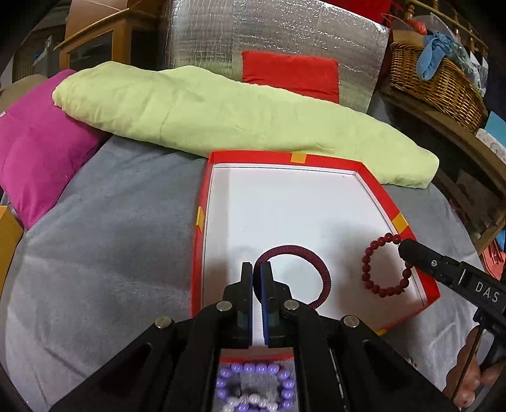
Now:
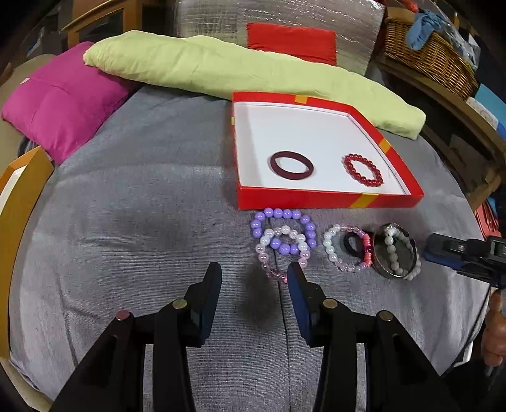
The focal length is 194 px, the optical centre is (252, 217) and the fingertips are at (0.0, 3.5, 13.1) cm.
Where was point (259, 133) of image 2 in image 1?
[239, 212]
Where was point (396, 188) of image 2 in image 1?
[411, 292]
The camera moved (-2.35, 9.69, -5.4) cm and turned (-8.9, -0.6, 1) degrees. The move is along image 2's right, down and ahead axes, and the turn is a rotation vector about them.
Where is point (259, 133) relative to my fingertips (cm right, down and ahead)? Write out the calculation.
Same point in image 1: (239, 212)
Lens distortion: too large to triangulate
Depth by eye ~ 26.8 cm
Right of the camera ~ 1.0 cm
Down from the camera ~ -12.3 cm
Offset = (right, down, depth) - fingertips = (1.0, -12.3, 26.8) - (0.0, 3.5, 13.1) = (1.0, -15.8, 13.7) cm
Between the fingers? no
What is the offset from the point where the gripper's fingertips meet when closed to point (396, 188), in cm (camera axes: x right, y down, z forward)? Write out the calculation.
Same point in image 1: (411, 292)
Lens distortion: too large to triangulate
Depth by eye ~ 23.7 cm
Right of the camera ~ 22.2 cm
Down from the camera ~ -4.4 cm
Offset = (right, down, depth) - fingertips = (22.2, -4.4, 23.7) - (0.0, 3.5, 13.1) = (22.2, -7.9, 10.6) cm
Between the fingers? no
